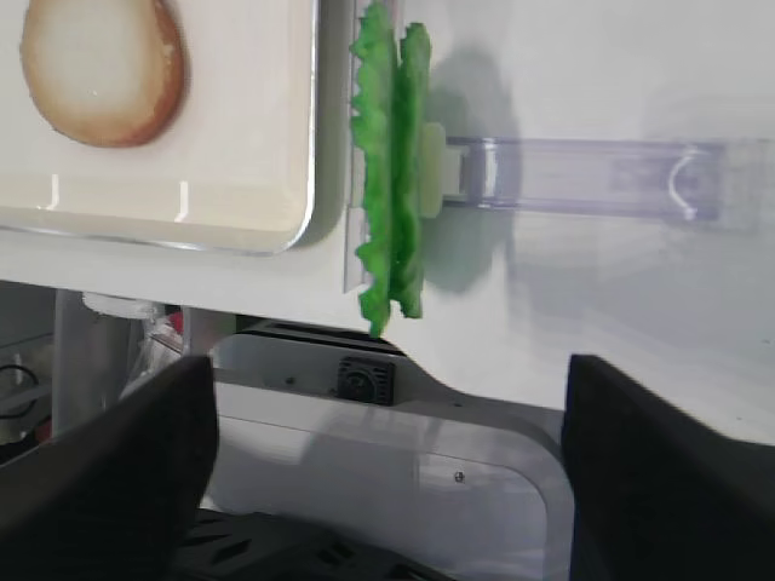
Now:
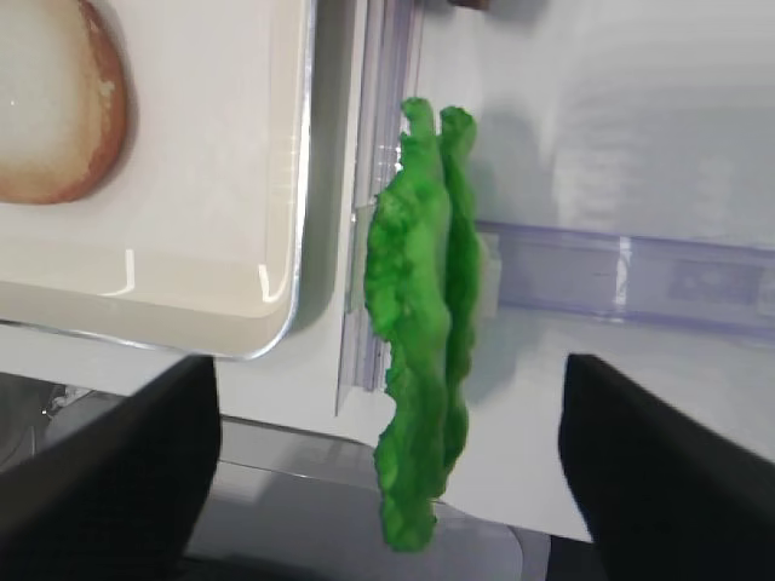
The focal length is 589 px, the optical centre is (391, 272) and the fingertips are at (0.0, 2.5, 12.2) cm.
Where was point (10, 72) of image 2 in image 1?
[96, 41]
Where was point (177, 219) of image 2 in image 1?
[221, 154]
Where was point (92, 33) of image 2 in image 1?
[157, 8]
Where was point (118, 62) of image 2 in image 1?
[175, 30]
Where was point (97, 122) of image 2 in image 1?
[160, 76]
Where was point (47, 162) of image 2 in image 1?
[123, 109]
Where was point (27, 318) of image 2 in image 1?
[109, 234]
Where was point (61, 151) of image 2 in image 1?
[133, 101]
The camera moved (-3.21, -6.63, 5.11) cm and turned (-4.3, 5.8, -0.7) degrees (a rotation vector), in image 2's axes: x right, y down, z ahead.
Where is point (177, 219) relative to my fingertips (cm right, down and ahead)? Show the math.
In image 1: (221, 154)
Lens distortion: small
Without the rotation = (221, 154) rotated by (4.3, -5.8, 0.7) degrees = (152, 99)
Parallax in y = 99 - 219 = -120 px
Pixels from centre = 99 - 272 = -173 px
Depth = (focal length × move down - pixels from centre × move ahead) / parallax = (589 × (-6.63) - (-173) × 5.11) / (-120) = (-3905.07 - (-884.03)) / (-120) = -3021.04 / (-120) = 25.2 cm
Right of the camera = (x - centre x) × depth / focal length = (177 - 391) × 25.2 / 589 = -9.2 cm
Down from the camera = (y - centre y) × depth / focal length = (219 - 272) × 25.2 / 589 = -2.3 cm
From the fingertips = (right, down, depth) - fingertips = (-9.2, -2.3, 25.2) - (0.0, 2.5, 12.2) = (-9.2, -4.8, 13.0) cm
Between the fingers? no
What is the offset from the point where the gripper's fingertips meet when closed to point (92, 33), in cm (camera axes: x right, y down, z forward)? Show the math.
In image 1: (157, 8)
Lens distortion: small
Without the rotation = (157, 8) rotated by (4.3, -5.8, 0.7) degrees = (78, -65)
Parallax in y = -65 - 33 = -98 px
Pixels from centre = -65 - 272 = -337 px
Depth = (focal length × move down - pixels from centre × move ahead) / parallax = (589 × (-6.63) - (-337) × 5.11) / (-98) = (-3905.07 - (-1722.07)) / (-98) = -2183 / (-98) = 22.3 cm
Right of the camera ≈ -11.2 cm
Down from the camera ≈ -8.9 cm
From the fingertips = (right, down, depth) - fingertips = (-11.2, -8.9, 22.3) - (0.0, 2.5, 12.2) = (-11.2, -11.4, 10.1) cm
Between the fingers? no
